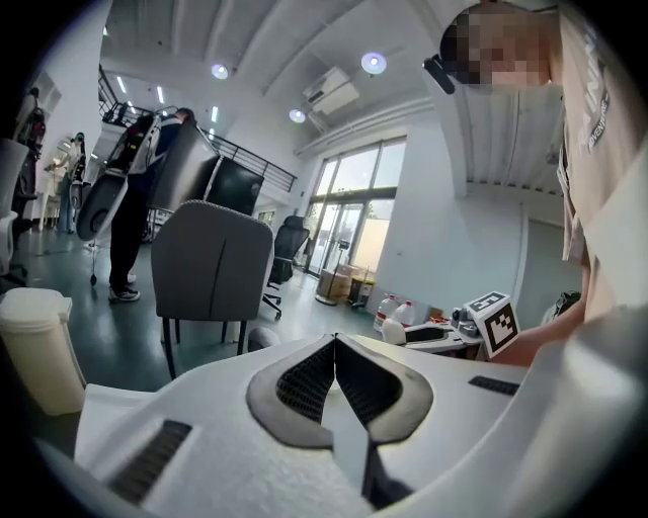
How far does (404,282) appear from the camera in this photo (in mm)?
2494

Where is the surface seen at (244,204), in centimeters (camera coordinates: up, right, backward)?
(39.9, -61.6, -100.3)

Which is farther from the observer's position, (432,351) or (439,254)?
(439,254)

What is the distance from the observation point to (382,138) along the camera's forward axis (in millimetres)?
3570

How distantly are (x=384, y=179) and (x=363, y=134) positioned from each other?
176.3 cm

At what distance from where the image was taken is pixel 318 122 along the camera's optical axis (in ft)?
13.682

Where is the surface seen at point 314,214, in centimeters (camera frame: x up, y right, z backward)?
(150.3, -48.8, -504.4)

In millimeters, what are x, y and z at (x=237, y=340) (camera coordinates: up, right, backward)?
(-587, -659, -935)

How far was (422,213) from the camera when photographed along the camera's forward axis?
243.4cm

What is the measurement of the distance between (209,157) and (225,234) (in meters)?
0.746

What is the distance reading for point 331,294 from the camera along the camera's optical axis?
2.858 metres

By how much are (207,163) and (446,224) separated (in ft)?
9.958

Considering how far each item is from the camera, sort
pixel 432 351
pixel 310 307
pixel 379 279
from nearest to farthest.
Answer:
pixel 432 351, pixel 310 307, pixel 379 279

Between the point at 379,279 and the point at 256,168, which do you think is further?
the point at 256,168

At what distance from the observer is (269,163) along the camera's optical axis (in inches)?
194.65

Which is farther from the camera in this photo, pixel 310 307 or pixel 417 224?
pixel 417 224

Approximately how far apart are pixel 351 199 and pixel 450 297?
3.291 m

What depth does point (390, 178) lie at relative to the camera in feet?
10.915

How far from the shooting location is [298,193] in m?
5.434

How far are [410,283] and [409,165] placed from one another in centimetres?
242.8

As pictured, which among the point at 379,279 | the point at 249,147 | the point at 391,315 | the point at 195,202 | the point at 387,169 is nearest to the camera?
the point at 195,202

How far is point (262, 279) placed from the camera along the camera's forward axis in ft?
1.805

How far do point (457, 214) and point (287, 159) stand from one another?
592.8cm
